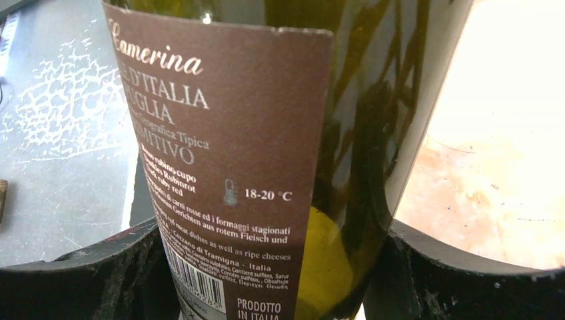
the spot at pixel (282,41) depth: 4.3 cm.
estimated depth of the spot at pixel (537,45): 23.2 cm.
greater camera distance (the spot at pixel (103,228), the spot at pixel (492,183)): The spot at pixel (103,228).
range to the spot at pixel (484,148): 22.6 cm.
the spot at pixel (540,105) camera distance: 22.0 cm.
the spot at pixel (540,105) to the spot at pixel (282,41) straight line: 26.8 cm.
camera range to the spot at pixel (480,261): 7.1 cm.
